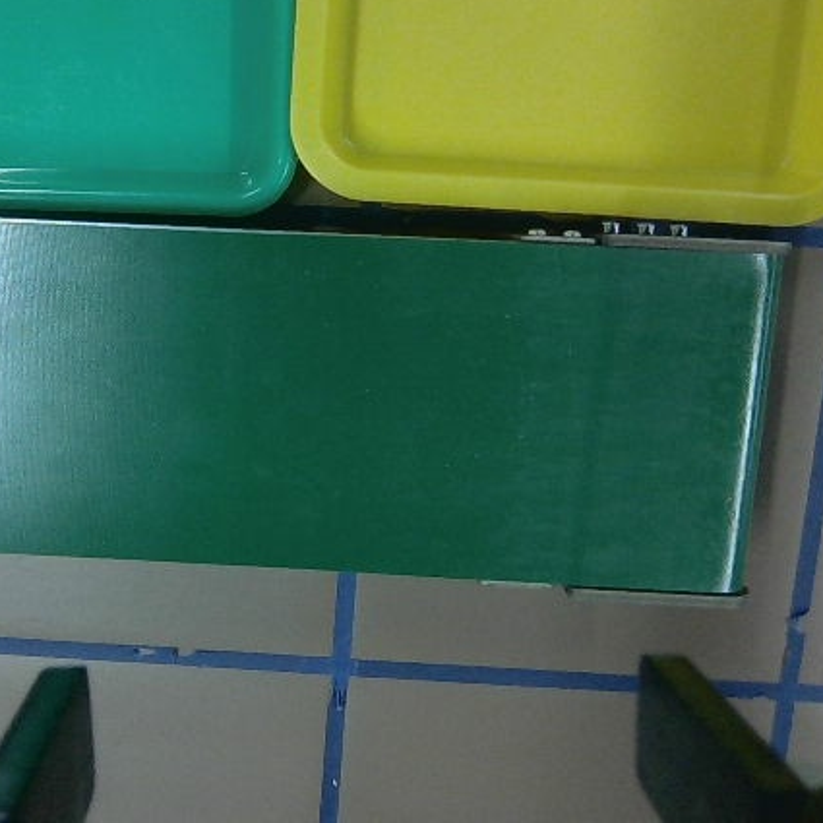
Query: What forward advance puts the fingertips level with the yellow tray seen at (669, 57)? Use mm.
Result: 289 millimetres
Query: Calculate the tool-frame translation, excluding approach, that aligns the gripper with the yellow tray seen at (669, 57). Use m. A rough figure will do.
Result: 0.17 metres to the right, 0.17 metres up
